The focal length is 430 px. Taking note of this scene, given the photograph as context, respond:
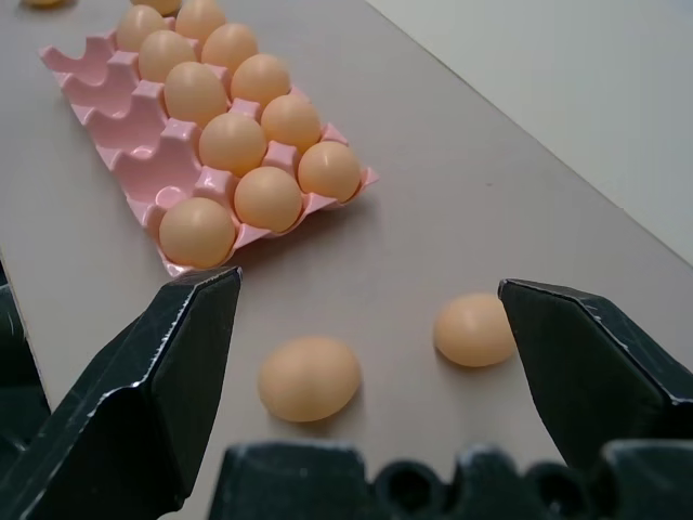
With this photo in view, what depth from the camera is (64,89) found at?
0.283 metres

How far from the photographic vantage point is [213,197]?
0.244 m

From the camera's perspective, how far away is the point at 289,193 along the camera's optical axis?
0.238m

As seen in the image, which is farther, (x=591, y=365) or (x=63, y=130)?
(x=63, y=130)

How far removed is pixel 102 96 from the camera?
1.001 ft

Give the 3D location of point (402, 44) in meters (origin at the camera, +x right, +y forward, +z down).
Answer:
(0.060, 0.423, -0.211)

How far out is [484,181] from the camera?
1.012 ft

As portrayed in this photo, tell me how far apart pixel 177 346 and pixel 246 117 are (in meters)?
0.224

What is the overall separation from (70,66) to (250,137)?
18.1cm

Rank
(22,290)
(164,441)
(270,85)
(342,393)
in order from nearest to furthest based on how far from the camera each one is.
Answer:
(164,441) < (342,393) < (22,290) < (270,85)

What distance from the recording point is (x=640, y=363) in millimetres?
61

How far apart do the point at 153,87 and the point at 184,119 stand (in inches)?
1.57

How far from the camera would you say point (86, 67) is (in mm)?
327

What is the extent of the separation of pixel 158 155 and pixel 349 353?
17.1cm

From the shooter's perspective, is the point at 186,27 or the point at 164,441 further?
the point at 186,27

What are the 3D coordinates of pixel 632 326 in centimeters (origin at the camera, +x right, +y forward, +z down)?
(4.7, 6.8, 1.1)

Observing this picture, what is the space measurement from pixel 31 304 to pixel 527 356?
249 millimetres

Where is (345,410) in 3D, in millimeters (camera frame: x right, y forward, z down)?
(2, 201, 72)

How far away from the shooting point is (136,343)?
6.1 cm

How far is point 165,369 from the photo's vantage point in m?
0.059

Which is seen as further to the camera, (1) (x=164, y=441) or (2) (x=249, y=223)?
(2) (x=249, y=223)

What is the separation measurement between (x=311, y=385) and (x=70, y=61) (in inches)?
12.29

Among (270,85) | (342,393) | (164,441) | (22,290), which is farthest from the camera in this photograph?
(270,85)
